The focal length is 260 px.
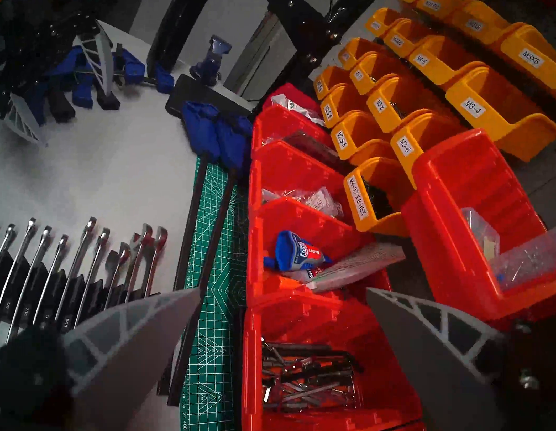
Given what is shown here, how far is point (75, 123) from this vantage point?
12.92 inches

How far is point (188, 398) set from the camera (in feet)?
0.78

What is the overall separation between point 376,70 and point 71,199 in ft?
1.60

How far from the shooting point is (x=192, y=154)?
0.44 m

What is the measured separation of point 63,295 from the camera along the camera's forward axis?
8.17 inches

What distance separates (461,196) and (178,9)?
551mm

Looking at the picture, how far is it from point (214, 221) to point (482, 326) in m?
0.36

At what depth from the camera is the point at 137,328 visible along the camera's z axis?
0.07 meters

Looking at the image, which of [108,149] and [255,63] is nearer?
[108,149]

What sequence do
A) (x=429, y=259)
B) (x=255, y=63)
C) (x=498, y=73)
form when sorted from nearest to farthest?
(x=429, y=259) → (x=498, y=73) → (x=255, y=63)

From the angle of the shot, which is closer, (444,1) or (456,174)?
(456,174)

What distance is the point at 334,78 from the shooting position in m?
0.50

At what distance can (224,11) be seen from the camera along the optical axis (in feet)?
5.50

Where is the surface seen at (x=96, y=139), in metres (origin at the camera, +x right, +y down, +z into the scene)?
(-0.258, -0.108, 0.338)

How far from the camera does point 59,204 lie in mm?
263

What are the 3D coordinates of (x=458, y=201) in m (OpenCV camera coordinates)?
(0.133, -0.011, 0.176)

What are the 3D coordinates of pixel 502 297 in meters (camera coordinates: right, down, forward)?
(0.098, 0.035, 0.095)

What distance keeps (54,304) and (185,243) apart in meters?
0.16

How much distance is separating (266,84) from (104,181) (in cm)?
186.4

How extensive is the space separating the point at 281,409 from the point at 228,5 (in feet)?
7.33

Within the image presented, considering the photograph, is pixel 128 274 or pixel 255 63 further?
pixel 255 63

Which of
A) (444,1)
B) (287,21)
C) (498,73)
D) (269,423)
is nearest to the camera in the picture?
(269,423)

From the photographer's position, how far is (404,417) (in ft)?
0.60
